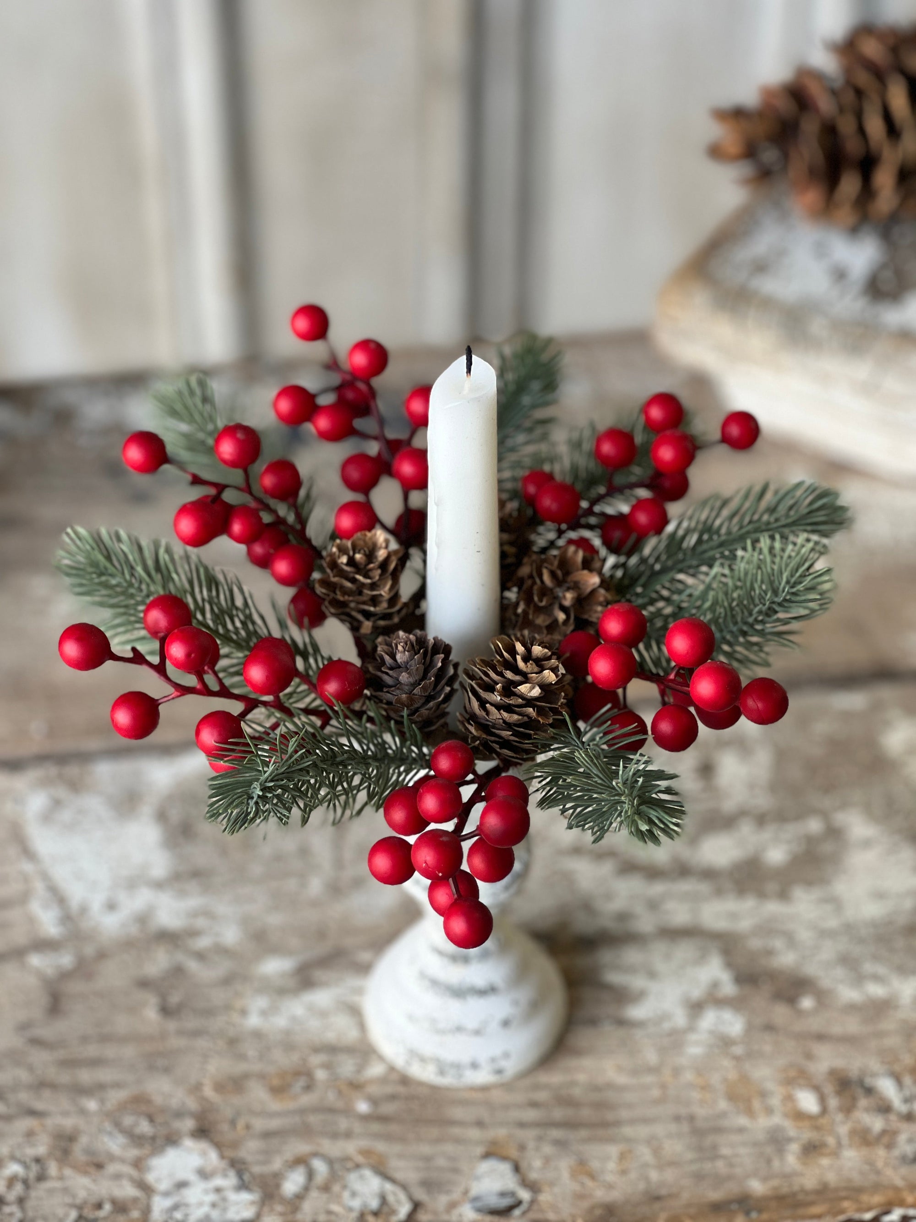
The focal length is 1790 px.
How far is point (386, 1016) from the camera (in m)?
0.68
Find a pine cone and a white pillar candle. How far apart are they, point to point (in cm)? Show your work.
Pine cone: pixel (513, 699), depth ≈ 55.3 cm
White pillar candle: pixel (463, 511), depth ≈ 56.1 cm
Gap in the image plane ≈ 6.0 cm
Depth gap = 56.1 - 55.3 = 0.8 cm
Distance = √(gap in the image plane² + depth gap²) = √(6.0² + 0.8²) = 6.1 cm
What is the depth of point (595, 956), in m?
0.73
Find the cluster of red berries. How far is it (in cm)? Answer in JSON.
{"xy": [674, 688], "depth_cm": 55.4}
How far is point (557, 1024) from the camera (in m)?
0.69
